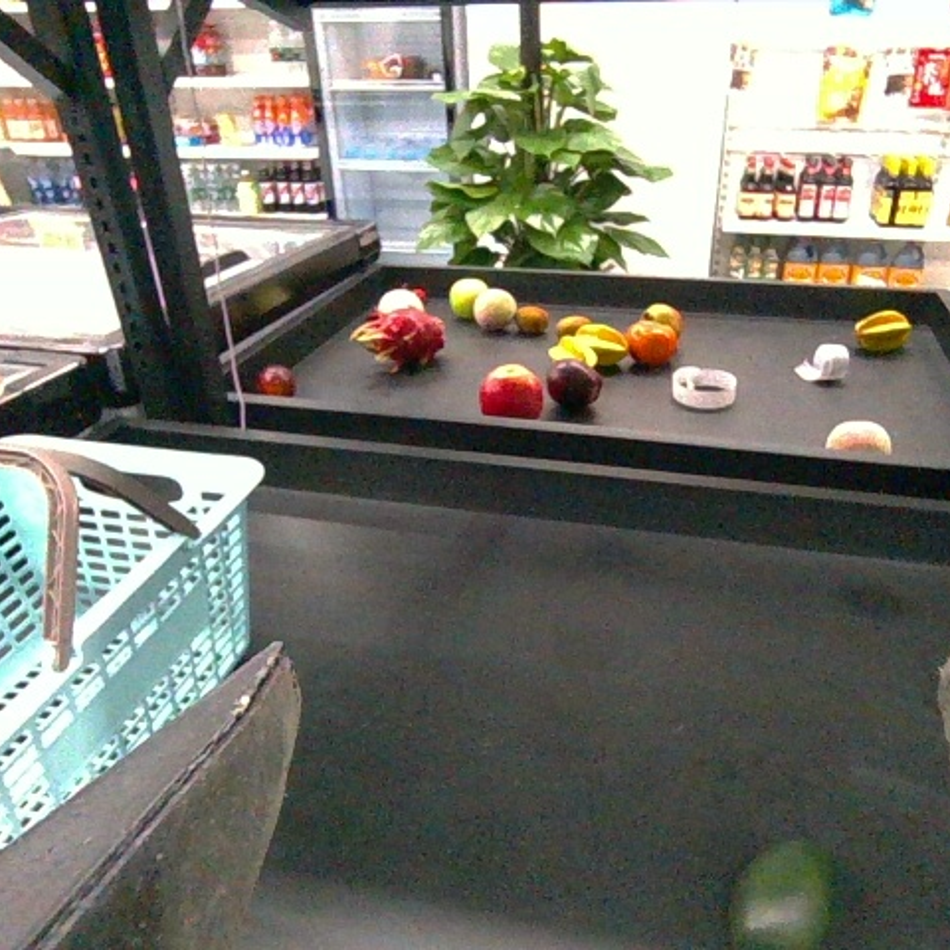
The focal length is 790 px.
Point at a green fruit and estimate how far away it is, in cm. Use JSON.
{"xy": [780, 893], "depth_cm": 48.1}
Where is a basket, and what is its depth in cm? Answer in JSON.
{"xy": [99, 634], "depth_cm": 47.4}
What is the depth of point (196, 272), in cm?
99.7
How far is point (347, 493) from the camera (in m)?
0.970
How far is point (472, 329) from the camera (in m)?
1.490
